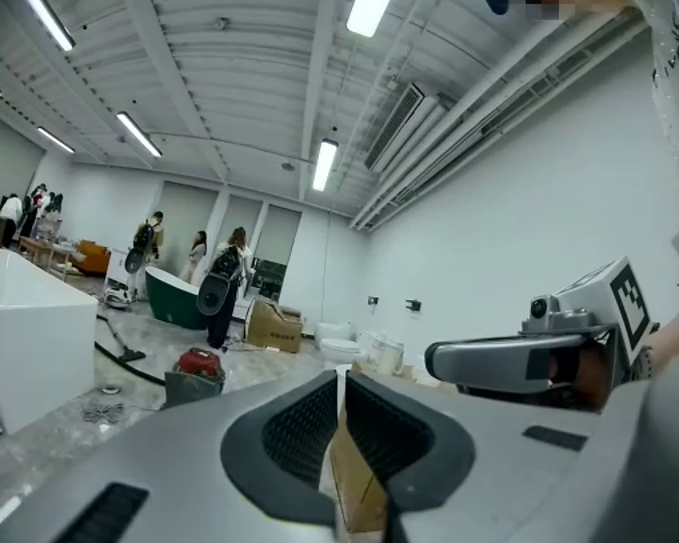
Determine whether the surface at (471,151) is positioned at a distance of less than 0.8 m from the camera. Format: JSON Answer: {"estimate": false}
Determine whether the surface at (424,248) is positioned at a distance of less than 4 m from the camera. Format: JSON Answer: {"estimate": true}
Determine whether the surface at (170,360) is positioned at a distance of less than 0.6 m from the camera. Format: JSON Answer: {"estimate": false}
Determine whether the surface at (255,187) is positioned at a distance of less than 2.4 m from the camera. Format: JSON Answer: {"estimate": false}
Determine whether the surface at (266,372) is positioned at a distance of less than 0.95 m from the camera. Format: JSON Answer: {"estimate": false}
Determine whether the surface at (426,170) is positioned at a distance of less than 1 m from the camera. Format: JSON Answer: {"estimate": false}
